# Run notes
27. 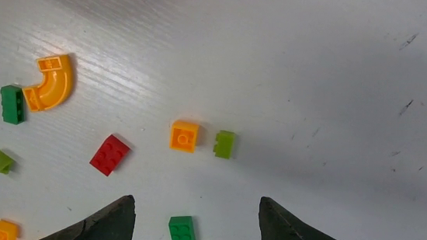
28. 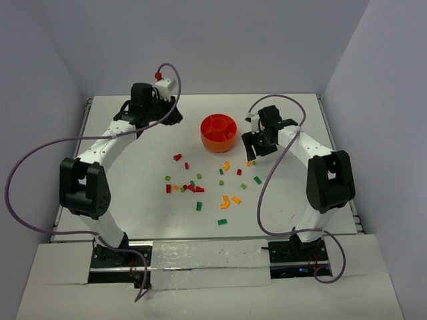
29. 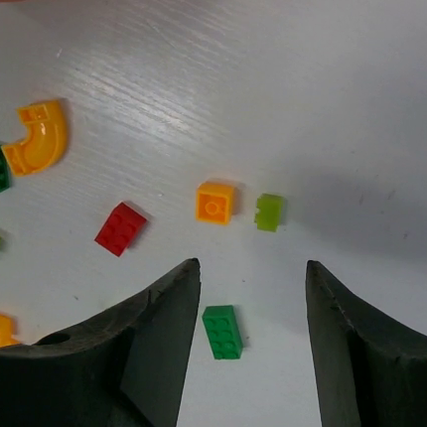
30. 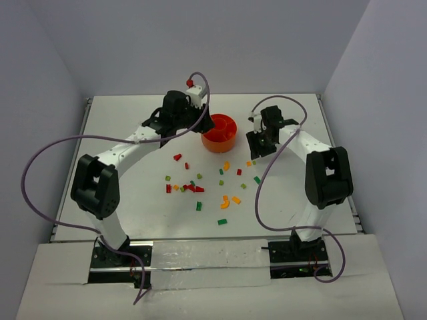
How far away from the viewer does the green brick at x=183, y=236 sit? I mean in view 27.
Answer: Close to 8.8 in.
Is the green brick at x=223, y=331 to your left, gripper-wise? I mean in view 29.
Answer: yes
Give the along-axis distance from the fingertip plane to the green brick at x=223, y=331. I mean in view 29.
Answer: 0.4 in from the fingertips.
